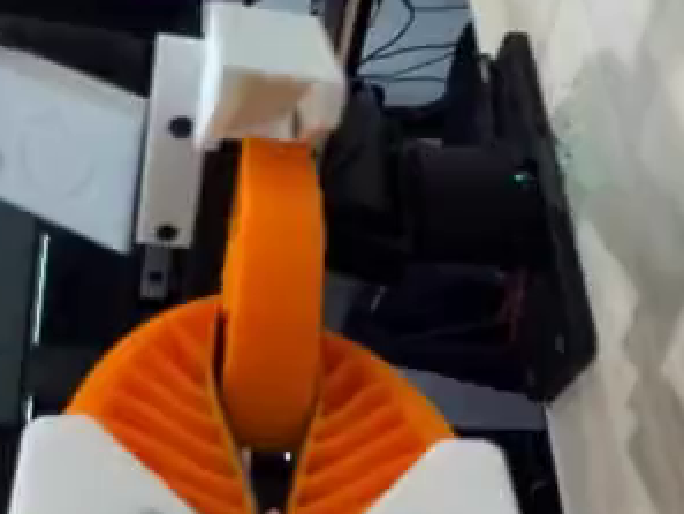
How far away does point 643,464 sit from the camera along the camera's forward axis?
0.348m

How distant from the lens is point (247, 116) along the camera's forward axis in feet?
0.729

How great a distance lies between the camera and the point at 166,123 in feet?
0.882

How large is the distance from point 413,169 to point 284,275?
23.1 centimetres

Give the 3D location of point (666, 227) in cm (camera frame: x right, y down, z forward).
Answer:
(12.4, -1.1, 33.6)

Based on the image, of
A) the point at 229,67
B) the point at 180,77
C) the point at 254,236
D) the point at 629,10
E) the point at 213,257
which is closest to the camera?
the point at 254,236

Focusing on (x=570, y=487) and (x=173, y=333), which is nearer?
(x=173, y=333)

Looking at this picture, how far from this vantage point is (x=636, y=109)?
36.1 cm

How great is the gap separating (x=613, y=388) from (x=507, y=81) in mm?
194

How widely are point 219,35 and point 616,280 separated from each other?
0.220m

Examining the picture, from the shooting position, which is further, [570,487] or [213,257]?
[570,487]

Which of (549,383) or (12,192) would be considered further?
(549,383)

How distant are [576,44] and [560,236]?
0.308ft

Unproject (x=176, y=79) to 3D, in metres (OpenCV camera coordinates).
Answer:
(-0.053, -0.056, 0.264)

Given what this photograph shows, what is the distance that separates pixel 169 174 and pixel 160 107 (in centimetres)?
2.3

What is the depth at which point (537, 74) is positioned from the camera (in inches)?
18.42

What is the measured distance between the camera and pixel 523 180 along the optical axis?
41.7cm

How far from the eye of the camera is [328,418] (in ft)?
0.556

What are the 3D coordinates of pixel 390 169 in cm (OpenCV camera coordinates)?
(2.1, -4.0, 38.8)

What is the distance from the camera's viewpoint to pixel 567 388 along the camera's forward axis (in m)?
0.418

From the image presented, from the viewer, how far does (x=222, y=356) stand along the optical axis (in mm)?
175

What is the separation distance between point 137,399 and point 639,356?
249mm

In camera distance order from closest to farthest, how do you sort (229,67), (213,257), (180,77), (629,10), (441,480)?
(441,480) → (229,67) → (180,77) → (213,257) → (629,10)
